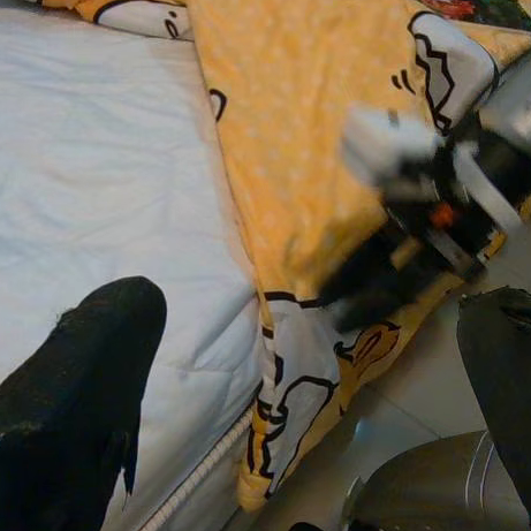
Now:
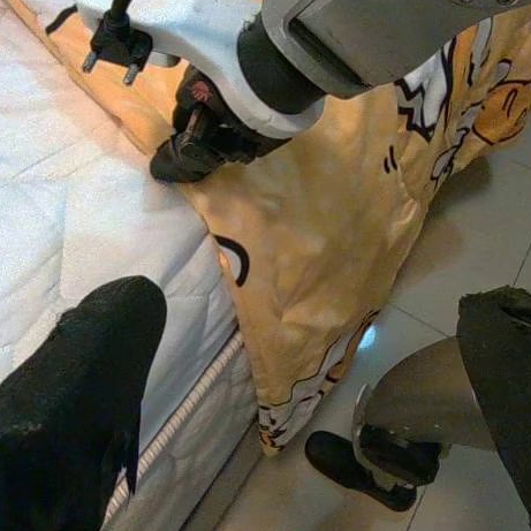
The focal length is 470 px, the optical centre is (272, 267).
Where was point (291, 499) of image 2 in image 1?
out of view
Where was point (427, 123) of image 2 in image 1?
hidden
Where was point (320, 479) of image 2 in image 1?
out of view
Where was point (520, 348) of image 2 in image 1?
on the gripper
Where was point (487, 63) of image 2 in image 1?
hidden
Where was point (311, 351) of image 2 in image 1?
[313, 437]
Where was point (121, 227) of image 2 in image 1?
hidden
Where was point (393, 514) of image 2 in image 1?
out of view
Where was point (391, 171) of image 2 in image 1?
hidden
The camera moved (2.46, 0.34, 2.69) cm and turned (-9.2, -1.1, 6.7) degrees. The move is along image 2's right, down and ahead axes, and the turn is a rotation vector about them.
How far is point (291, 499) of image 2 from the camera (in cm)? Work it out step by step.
Same point in image 1: out of view, so can't triangulate
Estimated depth ≈ 74.5 cm
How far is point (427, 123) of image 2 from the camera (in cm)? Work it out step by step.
Same point in image 1: hidden, so can't triangulate
Estimated depth ≈ 44.0 cm
